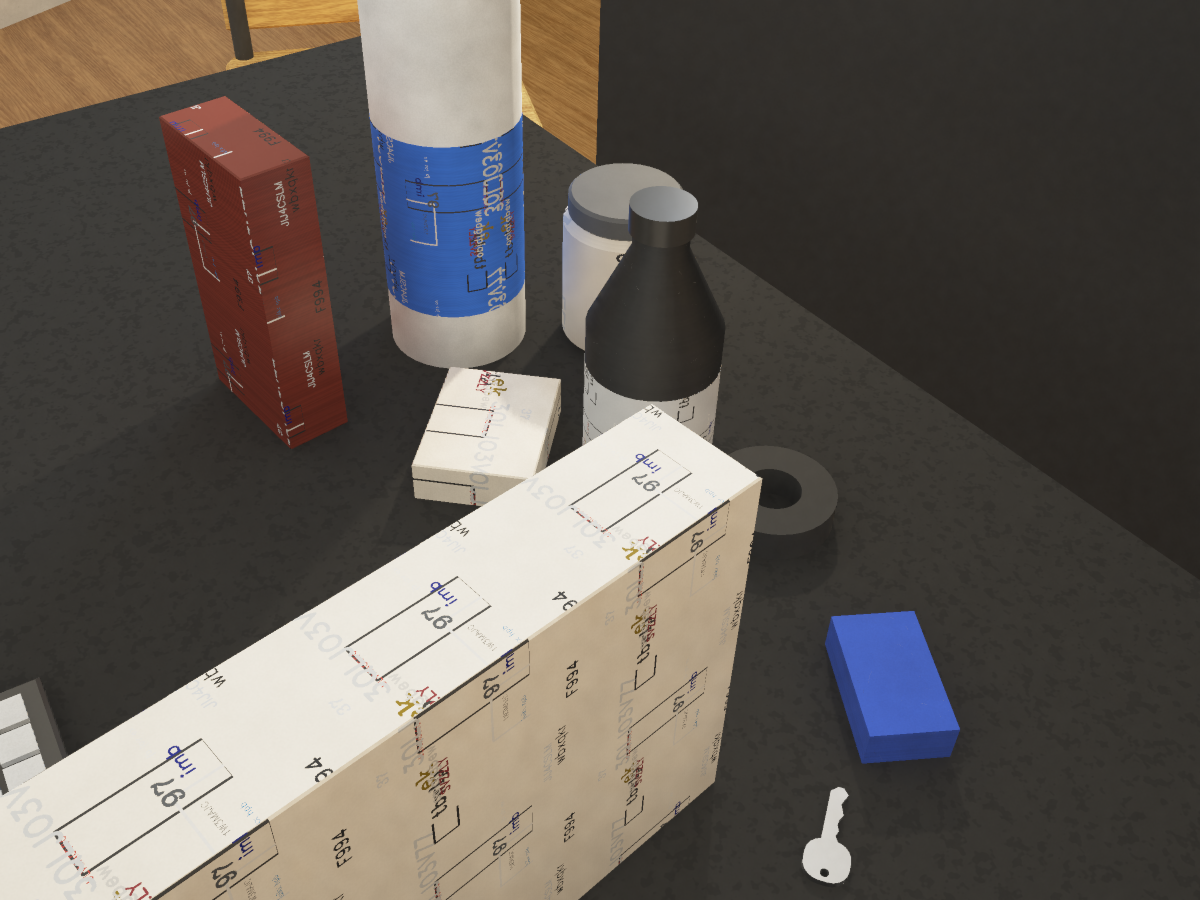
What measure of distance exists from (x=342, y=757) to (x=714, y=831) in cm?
24.8

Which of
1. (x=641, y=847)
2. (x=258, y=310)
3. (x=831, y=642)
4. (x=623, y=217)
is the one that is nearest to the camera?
(x=641, y=847)

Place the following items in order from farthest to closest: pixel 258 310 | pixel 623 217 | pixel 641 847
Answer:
pixel 623 217 > pixel 258 310 > pixel 641 847

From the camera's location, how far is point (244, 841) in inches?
12.80

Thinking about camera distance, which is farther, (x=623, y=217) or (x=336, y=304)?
(x=336, y=304)

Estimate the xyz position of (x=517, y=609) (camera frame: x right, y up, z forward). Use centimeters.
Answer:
(-2.6, -5.0, 38.5)

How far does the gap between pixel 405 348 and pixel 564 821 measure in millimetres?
400

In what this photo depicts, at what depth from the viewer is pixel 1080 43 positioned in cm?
87.8

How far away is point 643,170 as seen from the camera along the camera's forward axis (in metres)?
0.766

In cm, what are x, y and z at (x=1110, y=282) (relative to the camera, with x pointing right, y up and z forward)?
(38.9, 12.8, 93.6)

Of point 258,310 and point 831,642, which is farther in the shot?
point 258,310

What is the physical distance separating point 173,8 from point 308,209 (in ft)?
9.463

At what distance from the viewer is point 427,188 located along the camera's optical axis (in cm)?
69.7

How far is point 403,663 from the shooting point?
368mm

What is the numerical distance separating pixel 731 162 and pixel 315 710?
986 mm

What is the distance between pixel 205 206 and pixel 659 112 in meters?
0.746

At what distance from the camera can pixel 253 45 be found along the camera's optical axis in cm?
301.5

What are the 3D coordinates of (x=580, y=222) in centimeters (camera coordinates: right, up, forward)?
(-1.2, 13.6, 73.7)

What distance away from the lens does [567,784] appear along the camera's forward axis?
45.0cm

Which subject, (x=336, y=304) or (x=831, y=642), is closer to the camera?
(x=831, y=642)

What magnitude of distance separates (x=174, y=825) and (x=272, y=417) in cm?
42.0

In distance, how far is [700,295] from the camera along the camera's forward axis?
1.814 ft

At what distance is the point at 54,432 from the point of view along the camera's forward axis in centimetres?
72.7
